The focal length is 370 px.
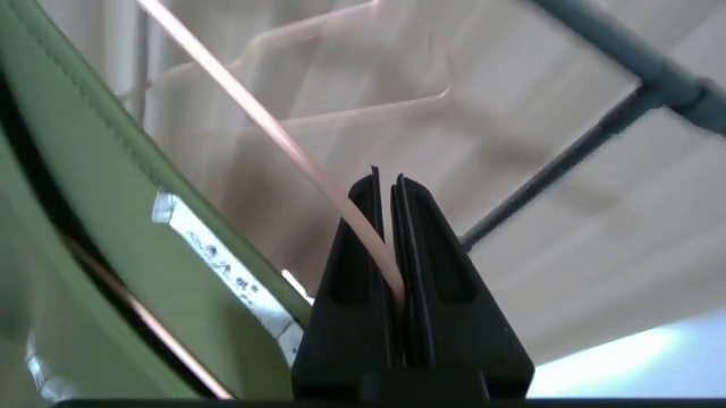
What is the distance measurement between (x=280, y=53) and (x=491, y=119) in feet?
1.275

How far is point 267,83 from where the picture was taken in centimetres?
66.7

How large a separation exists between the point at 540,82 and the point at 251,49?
0.487 meters

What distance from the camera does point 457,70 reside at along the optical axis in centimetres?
60.7

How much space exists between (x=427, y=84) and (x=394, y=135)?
0.120 metres

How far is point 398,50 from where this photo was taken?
23.22 inches

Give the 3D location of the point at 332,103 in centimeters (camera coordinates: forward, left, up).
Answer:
(68.1, 5.6, 18.9)

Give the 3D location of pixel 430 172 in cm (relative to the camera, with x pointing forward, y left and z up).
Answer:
(77.2, -13.9, 7.0)

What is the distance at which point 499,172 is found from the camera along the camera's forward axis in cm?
76.7

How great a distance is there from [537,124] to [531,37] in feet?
0.547

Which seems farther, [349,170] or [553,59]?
[349,170]

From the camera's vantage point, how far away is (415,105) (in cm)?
66.6

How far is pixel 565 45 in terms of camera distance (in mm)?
559

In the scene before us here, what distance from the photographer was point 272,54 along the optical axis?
0.626 meters

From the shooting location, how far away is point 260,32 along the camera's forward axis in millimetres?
606

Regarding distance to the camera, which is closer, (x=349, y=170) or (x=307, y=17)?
(x=307, y=17)

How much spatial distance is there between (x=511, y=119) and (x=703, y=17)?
27.8 centimetres

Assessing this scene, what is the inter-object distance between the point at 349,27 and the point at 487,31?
0.208 meters

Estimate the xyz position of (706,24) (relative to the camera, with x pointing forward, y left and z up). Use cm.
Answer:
(51.6, -47.6, 25.5)

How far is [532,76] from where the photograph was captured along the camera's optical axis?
603 millimetres
